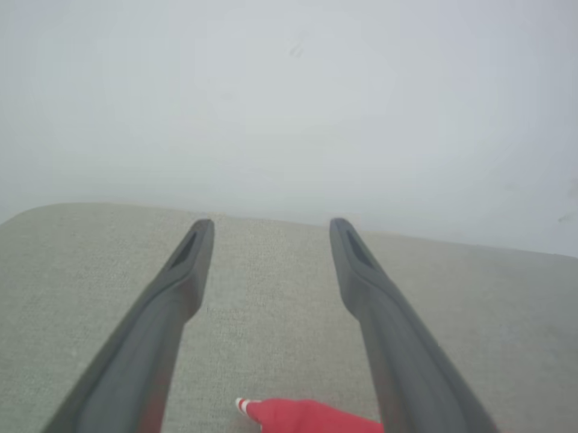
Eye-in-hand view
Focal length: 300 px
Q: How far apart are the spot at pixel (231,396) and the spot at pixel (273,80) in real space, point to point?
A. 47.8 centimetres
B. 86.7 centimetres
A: A
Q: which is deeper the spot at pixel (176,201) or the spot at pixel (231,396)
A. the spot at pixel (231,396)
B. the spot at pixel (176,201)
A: B
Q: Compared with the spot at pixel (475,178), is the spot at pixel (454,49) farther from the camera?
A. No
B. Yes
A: A
